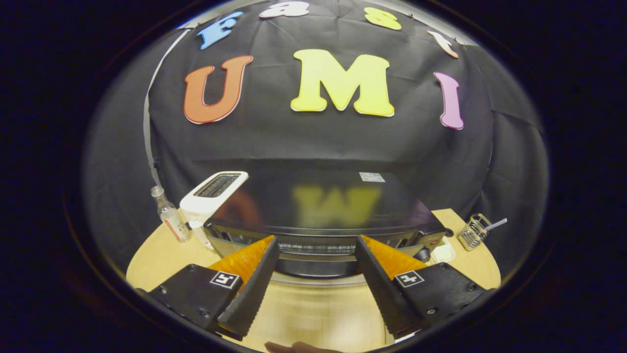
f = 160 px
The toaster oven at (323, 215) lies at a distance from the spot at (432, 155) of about 61 centimeters.
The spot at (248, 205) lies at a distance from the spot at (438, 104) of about 77 centimeters.
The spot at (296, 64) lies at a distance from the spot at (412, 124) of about 50 centimeters.
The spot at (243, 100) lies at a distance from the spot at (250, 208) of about 46 centimeters.
